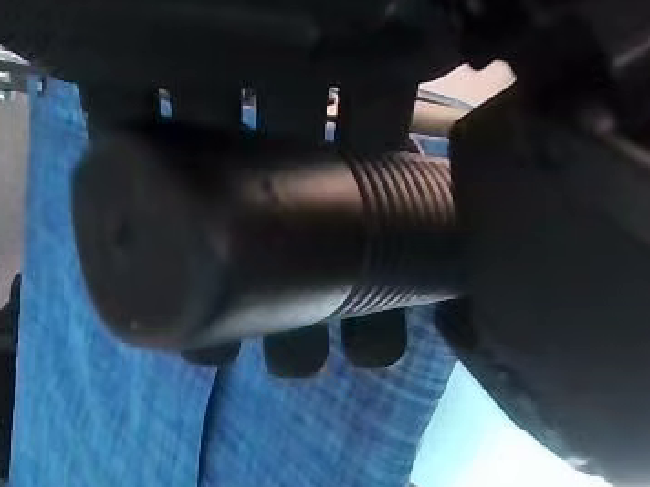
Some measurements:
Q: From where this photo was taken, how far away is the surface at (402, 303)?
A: 3.3 inches
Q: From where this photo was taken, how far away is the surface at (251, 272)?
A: 2.6 inches
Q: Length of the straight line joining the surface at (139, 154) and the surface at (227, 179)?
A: 0.5 inches
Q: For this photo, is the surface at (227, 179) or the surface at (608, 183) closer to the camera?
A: the surface at (608, 183)
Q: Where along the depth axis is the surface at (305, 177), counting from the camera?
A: 2.8 inches
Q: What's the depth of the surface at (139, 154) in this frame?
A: 2.9 inches
